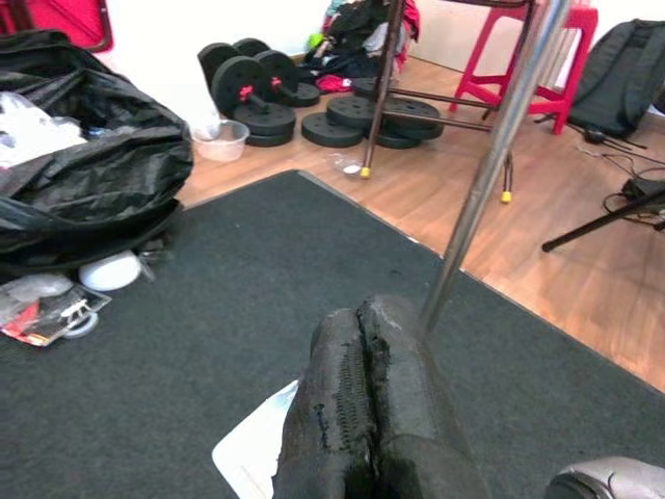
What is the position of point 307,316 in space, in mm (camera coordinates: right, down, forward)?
(-55, 126, 751)

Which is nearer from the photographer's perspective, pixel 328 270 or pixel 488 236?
pixel 328 270

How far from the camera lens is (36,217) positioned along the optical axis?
0.592 metres

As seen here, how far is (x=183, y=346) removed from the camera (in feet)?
2.199

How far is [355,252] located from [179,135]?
0.422 meters

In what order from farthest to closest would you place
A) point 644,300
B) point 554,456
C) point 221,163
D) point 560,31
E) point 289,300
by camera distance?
point 221,163, point 644,300, point 289,300, point 554,456, point 560,31

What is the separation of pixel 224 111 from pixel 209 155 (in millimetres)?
205

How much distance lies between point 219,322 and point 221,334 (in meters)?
0.026

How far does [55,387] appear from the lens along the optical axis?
0.591m

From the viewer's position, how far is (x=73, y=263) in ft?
2.222

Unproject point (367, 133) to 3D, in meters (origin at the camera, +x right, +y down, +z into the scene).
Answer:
(0.095, -0.361, 1.361)

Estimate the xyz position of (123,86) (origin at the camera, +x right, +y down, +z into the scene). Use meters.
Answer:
(-0.426, -0.314, 0.833)

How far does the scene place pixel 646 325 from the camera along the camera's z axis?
2.883ft

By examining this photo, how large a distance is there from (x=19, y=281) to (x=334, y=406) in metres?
0.795

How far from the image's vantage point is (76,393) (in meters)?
0.588

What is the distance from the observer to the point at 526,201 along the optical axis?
1.212m

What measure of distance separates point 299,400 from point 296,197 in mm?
994

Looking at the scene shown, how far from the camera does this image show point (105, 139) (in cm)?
71.2

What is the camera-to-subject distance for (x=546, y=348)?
779mm

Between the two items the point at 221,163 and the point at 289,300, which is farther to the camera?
the point at 221,163

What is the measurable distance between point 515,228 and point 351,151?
527mm

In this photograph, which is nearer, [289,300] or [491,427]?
[491,427]

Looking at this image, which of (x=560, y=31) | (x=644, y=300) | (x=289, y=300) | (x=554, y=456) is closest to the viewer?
(x=560, y=31)
